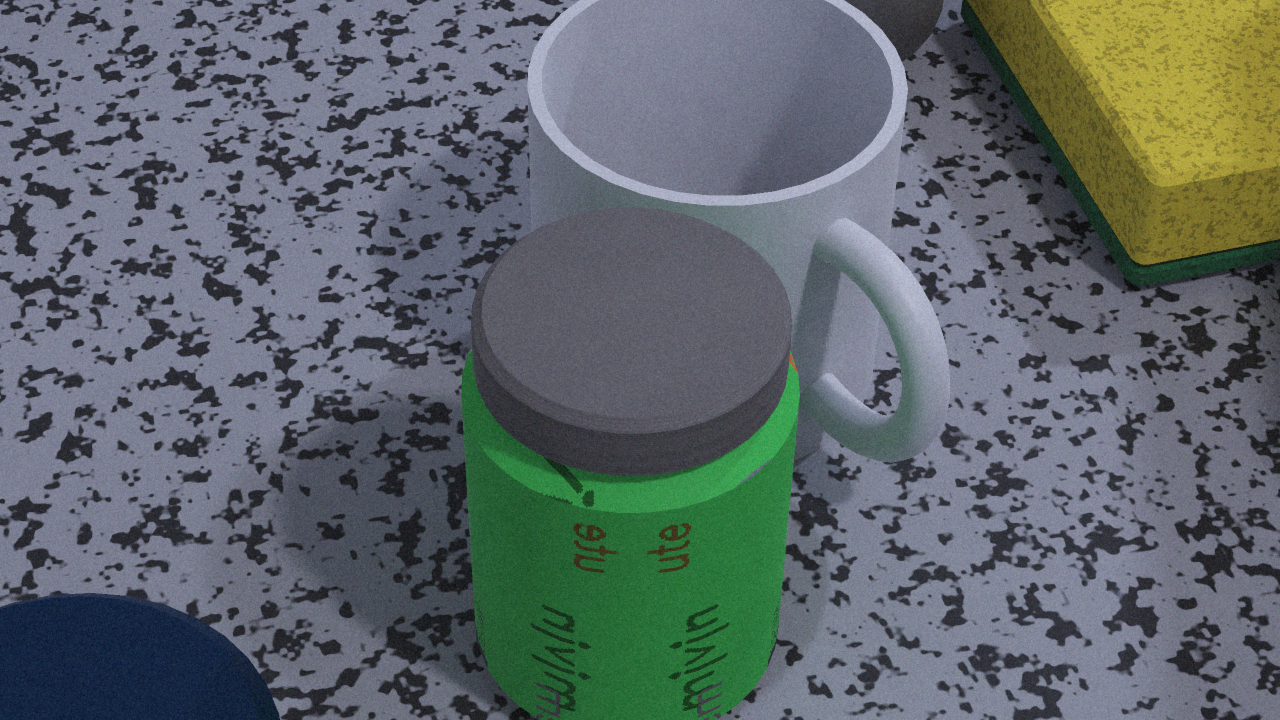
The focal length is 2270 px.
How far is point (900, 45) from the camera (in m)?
0.590
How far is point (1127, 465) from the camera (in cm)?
51.4
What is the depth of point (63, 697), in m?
0.422
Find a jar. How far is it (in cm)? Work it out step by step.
Pixel: (629, 466)
Opposite edges: (465, 464), (793, 464)
Apparent size = 793 - 465 = 328 px
Real size ≈ 6.1 cm
Distance = focal length × real size / apparent size = 2270 × 6.1 / 328 = 42.2 cm
